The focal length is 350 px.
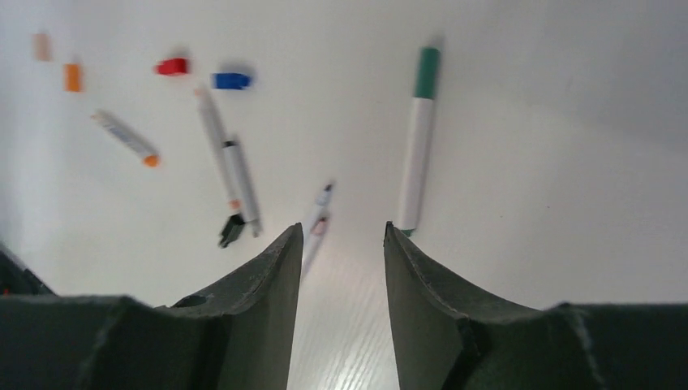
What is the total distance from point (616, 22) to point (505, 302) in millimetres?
180

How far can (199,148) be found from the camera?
328 millimetres

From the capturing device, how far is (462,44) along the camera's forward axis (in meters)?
0.21

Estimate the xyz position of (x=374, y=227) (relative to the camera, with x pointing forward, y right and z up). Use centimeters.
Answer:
(25.7, 2.0, -2.3)

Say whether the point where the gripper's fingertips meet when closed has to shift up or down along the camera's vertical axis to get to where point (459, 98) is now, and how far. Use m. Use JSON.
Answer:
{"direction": "up", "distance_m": 0.077}

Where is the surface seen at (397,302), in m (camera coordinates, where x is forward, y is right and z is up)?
(0.115, 0.017, -0.035)

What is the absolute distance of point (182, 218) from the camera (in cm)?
35.5

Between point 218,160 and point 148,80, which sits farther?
point 148,80

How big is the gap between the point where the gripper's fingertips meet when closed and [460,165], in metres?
0.11

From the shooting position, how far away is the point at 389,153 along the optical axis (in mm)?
243

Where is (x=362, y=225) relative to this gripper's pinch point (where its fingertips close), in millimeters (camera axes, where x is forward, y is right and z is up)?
(112, 13, -6)

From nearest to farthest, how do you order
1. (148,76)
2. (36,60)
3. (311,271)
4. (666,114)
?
(666,114) < (311,271) < (148,76) < (36,60)

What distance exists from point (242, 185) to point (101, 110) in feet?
0.74

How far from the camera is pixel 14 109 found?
0.48 metres

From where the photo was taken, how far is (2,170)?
1.742 feet

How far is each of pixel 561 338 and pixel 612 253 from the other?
0.670 feet

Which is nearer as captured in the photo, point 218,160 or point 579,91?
point 579,91

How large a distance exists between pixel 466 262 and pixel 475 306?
16.8 cm

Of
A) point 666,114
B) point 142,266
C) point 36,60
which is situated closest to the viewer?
point 666,114

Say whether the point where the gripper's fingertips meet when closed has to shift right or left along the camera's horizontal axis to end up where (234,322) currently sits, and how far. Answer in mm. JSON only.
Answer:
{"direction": "left", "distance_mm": 18}

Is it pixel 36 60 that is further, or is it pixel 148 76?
pixel 36 60

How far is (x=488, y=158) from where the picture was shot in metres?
0.21

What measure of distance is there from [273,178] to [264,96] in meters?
0.07

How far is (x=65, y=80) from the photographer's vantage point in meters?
0.42

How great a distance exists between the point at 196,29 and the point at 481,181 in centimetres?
27.2

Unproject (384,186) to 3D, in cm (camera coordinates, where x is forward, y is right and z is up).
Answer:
(24.9, 2.6, 0.6)

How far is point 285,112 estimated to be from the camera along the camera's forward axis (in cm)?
27.7
